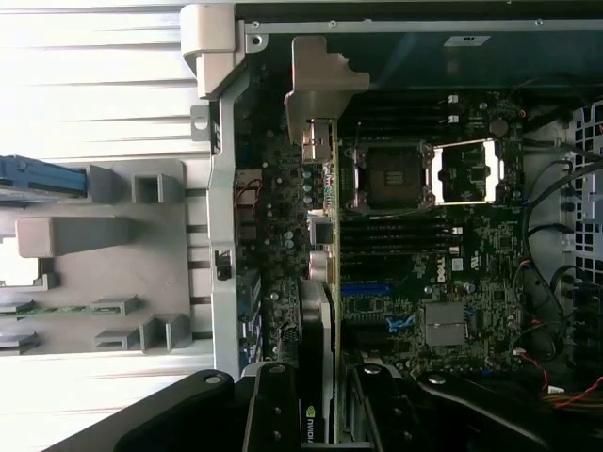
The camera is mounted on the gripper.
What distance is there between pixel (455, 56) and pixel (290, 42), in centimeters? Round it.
About 15cm.

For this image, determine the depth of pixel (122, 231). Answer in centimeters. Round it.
Around 39cm.

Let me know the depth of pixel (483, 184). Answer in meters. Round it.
0.40m from the camera.

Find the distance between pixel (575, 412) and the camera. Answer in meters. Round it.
0.33m, roughly.

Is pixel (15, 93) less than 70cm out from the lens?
yes

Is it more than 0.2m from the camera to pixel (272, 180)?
yes

